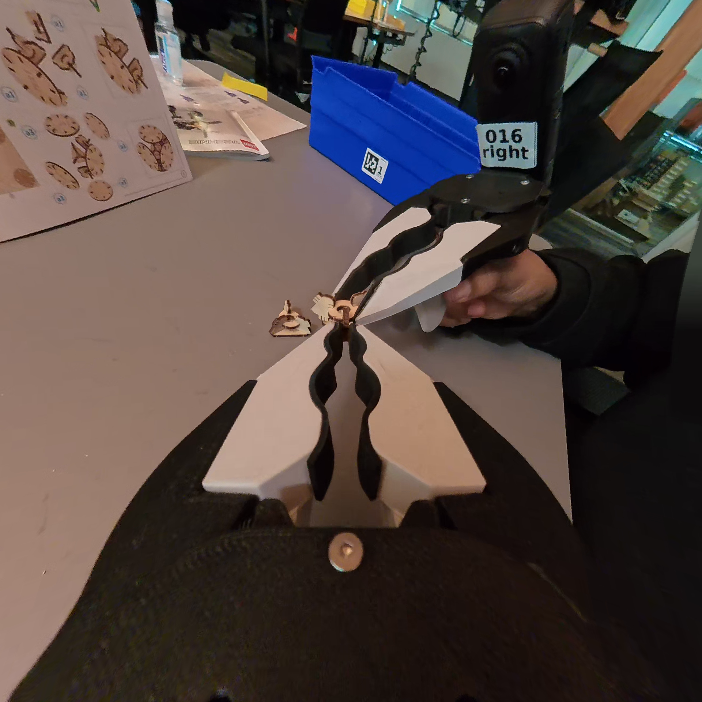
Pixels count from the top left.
What's the range from the camera to the grey table at 152,304, in inches? No need to be exact. Reply in plain English. Answer: Somewhere near 8 inches.
What distance is point 107,260 from the camera at, in inches? No need to be exact. Reply in plain English. Answer: Maybe 9 inches.
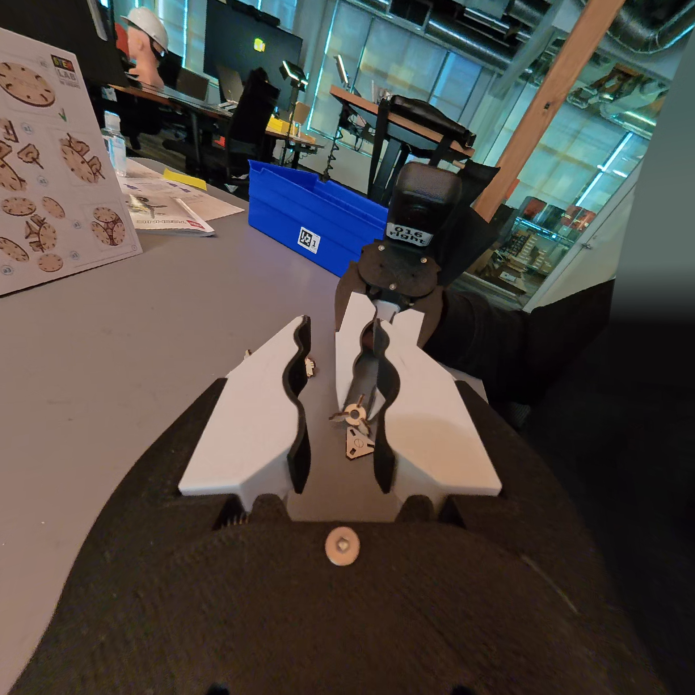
What's the range from the camera to point 50,113, in inches? No need to be exact. Reply in plain English. Answer: Somewhere near 10 inches.
What distance is the wooden triangle at 357,445 from the camera at, in inches? No need to be exact. Reply in plain English. Answer: Maybe 9 inches.
